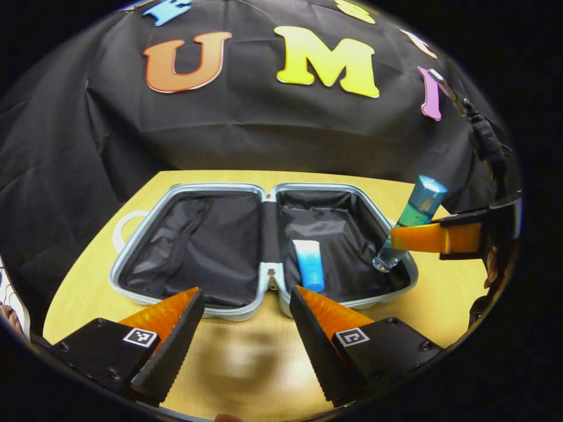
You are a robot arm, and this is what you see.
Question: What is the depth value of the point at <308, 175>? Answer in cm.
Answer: It's roughly 63.1 cm from the lens.

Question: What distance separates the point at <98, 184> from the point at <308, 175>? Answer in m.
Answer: roughly 0.788 m

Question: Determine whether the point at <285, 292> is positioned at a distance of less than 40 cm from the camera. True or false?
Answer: true

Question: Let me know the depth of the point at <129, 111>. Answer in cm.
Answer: About 38.0 cm.

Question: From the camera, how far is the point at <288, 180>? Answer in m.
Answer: Roughly 0.581 m.

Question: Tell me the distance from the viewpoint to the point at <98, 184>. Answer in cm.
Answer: The point at <98, 184> sits about 43.0 cm away.

